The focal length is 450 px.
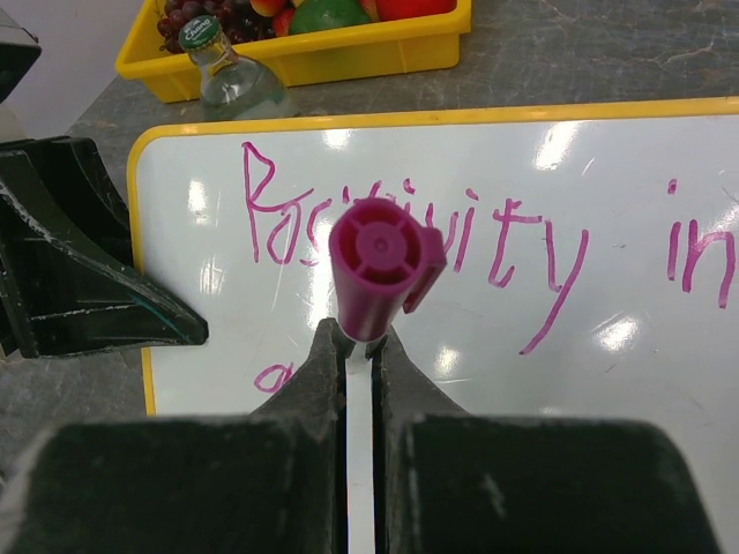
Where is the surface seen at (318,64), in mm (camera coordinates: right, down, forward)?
(-49, -211, 442)

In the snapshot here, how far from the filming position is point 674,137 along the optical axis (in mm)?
158

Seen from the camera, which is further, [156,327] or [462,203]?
[156,327]

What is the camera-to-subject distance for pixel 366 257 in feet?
0.20

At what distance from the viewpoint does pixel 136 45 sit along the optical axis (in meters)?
0.49

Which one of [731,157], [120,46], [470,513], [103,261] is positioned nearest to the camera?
[470,513]

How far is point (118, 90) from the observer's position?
564 mm

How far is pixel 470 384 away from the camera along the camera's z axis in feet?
0.64

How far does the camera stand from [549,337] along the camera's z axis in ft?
0.60

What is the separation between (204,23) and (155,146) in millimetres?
98

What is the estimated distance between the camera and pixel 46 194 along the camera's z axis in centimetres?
20.9

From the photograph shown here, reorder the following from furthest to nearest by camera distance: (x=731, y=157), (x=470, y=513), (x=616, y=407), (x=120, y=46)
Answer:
1. (x=120, y=46)
2. (x=616, y=407)
3. (x=731, y=157)
4. (x=470, y=513)

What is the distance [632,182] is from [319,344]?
0.422ft

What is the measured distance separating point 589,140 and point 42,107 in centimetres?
66.8

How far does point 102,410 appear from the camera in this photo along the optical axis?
374 millimetres

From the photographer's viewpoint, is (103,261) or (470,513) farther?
(103,261)

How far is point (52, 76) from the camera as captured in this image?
576 mm

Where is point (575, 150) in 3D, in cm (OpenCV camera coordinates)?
(7.8, -4.8, 16.9)

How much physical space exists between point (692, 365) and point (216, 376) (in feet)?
0.71

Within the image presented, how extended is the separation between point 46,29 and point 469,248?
0.65 m

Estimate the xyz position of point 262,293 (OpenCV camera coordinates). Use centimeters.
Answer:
(-5.2, 0.8, 22.4)

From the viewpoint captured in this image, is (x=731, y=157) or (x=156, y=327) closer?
(x=731, y=157)

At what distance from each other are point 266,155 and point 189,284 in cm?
8.1
